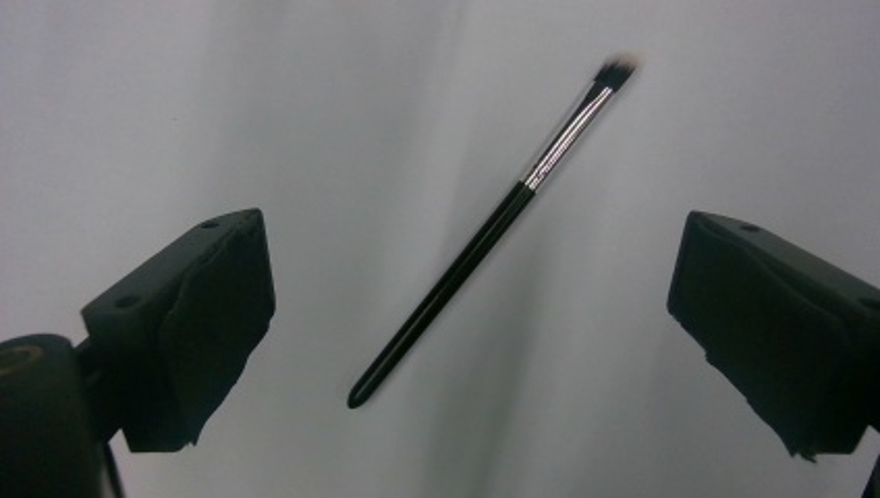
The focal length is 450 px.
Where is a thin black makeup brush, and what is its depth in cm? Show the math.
Location: (488, 229)
Edge pixels: (350, 407), (624, 61)
Size in the image = sqrt((624 - 350)^2 + (407 - 61)^2) = 441 px
True size ≈ 15.5 cm
Distance from the camera = focal length * true size / size in the image = 450 * 15.5 / 441 = 15.8 cm
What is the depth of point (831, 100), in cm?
14.3
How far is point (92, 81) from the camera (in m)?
0.165
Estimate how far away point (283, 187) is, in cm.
16.3
